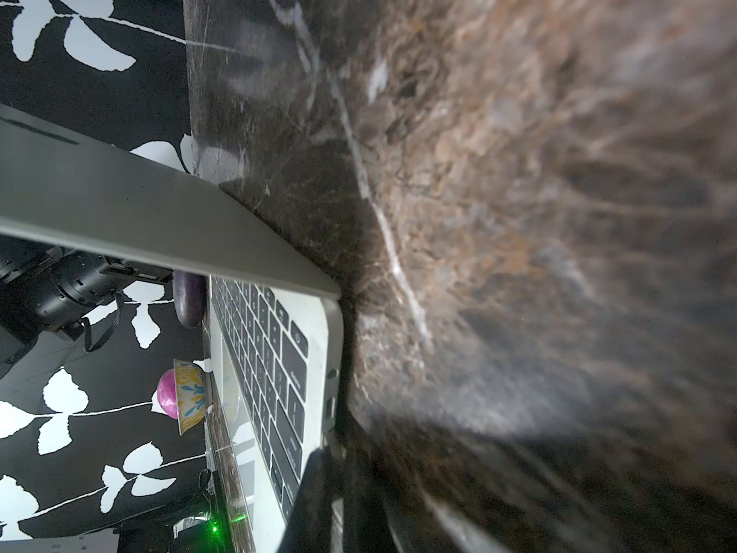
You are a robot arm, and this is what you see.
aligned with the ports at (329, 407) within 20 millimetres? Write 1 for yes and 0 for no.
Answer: 1
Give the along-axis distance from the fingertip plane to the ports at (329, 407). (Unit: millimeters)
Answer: ~13 millimetres
